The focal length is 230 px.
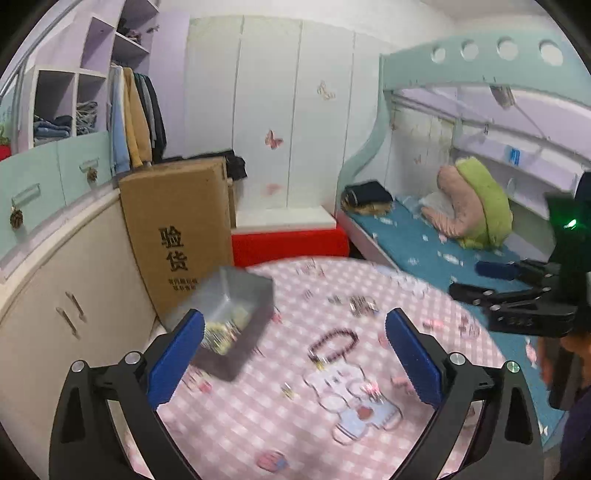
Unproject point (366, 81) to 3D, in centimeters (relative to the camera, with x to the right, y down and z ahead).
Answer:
(50.6, -120.1, 127.6)

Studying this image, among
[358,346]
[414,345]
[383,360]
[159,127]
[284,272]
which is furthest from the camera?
[159,127]

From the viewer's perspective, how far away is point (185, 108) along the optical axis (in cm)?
114.3

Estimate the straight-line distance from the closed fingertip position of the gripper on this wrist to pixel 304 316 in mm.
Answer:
224

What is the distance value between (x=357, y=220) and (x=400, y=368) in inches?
49.18

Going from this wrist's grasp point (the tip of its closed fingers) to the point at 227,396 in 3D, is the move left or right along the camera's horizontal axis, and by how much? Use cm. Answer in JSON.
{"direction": "left", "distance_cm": 8.1}

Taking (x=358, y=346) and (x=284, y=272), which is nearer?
(x=358, y=346)

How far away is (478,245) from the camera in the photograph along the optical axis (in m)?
1.165

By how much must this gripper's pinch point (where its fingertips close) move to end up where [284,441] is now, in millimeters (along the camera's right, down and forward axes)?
(-13, 167, 45)

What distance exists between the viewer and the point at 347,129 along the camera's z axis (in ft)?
4.762

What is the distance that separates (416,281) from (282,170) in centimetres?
130.1

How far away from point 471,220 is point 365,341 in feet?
4.349

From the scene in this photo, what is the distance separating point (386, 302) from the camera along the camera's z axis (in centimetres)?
37.3

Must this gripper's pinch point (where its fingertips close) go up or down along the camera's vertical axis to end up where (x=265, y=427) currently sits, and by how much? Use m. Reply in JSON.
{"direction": "down", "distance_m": 0.159}

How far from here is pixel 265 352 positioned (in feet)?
0.921

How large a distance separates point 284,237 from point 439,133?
1.652 metres

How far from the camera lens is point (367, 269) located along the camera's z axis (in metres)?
0.458

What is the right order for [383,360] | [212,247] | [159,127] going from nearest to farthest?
1. [383,360]
2. [212,247]
3. [159,127]

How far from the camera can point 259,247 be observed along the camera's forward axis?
4.495ft

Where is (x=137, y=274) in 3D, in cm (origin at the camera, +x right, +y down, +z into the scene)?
(-75.3, 12.6, 88.1)

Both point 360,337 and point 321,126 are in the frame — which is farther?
point 321,126

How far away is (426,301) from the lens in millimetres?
372

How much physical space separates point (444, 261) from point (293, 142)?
47.12 inches

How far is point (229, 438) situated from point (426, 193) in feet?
7.201

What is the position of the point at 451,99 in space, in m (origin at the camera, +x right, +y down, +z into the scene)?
(1.046, -1.004, 1.032)

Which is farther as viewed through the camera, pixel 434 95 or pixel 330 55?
pixel 434 95

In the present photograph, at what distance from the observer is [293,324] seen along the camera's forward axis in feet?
1.079
